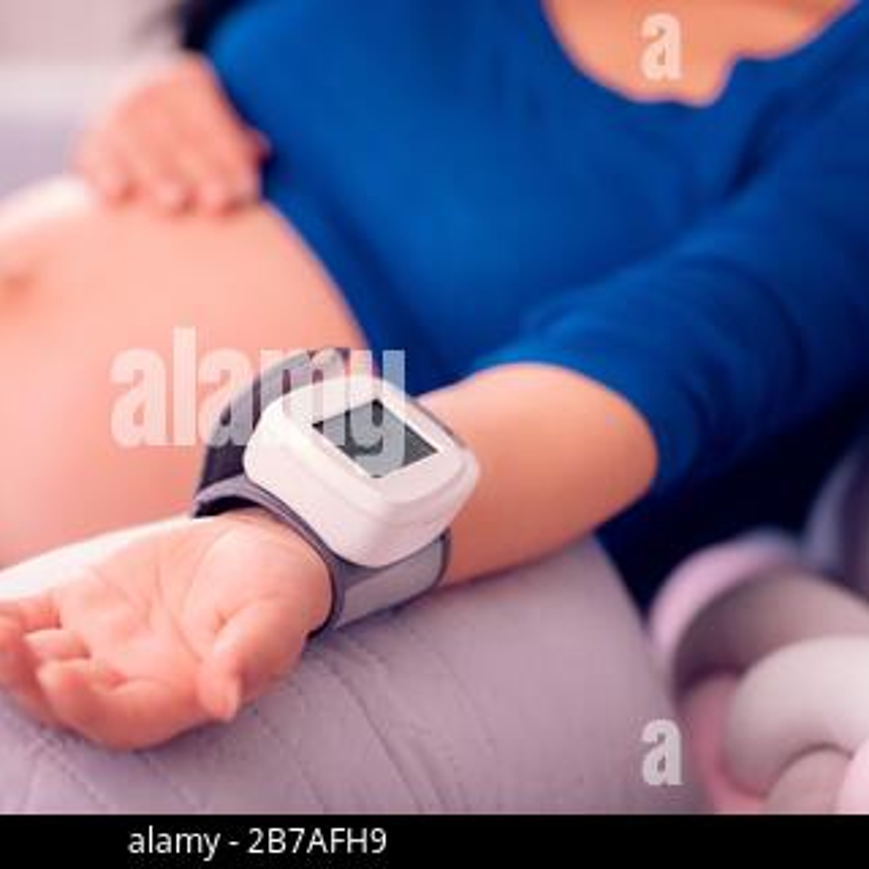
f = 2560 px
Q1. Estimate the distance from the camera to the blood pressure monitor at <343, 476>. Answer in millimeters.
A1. Approximately 758 millimetres

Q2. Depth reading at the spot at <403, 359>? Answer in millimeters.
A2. Approximately 1022 millimetres

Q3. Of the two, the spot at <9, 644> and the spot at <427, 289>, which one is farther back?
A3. The spot at <427, 289>

